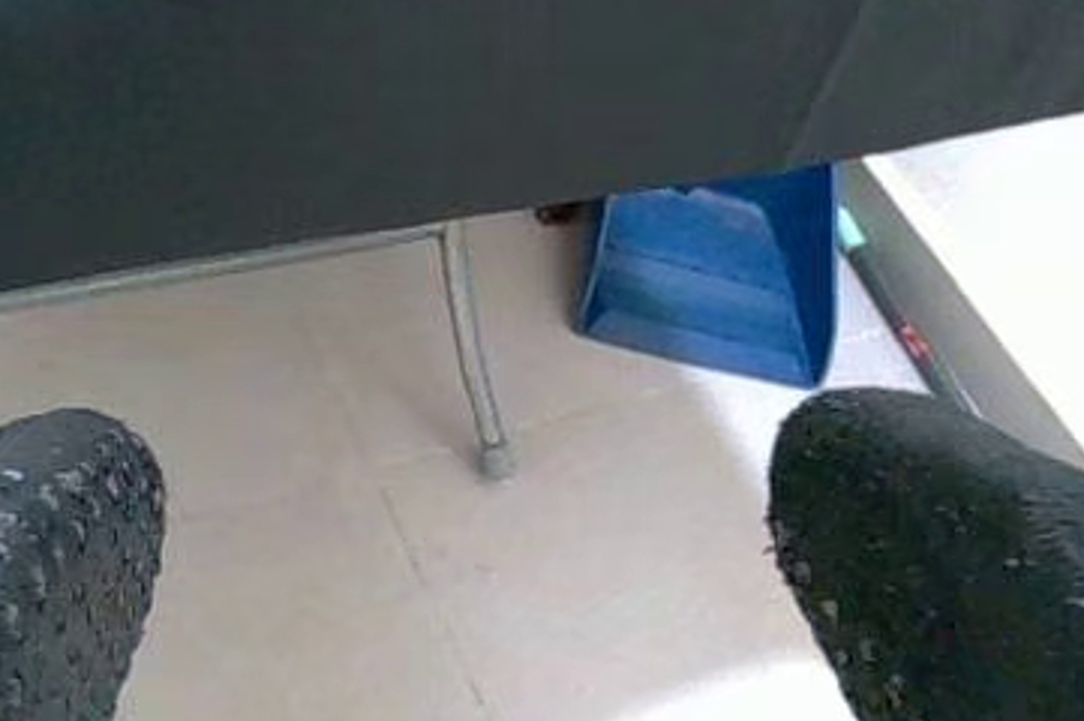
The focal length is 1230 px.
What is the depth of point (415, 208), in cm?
33.4
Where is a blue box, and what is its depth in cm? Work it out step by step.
Pixel: (716, 268)
Endpoints: (581, 277), (836, 277)
Size in pixels = 836 - 581 = 255 px
Real size ~ 23.3 cm
Depth = focal length * real size / size in pixels = 1230 * 23.3 / 255 = 112.4 cm
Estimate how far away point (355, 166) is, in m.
0.313
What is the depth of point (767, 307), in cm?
111.4
